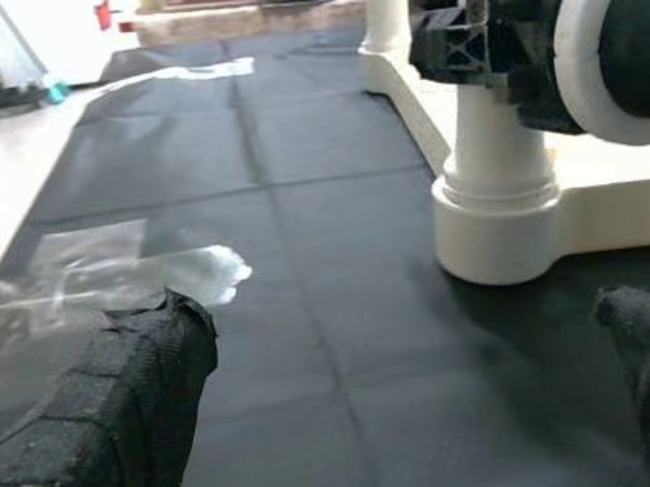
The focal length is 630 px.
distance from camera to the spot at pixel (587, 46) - 16.6 cm
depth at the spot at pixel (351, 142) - 44.8 cm
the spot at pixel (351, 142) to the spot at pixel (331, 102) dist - 10.7 cm
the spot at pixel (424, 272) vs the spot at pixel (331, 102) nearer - The spot at pixel (424, 272)
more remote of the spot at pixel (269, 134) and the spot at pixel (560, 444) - The spot at pixel (269, 134)
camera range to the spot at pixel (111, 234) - 35.5 cm
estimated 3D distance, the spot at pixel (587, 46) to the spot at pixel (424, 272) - 14.0 cm
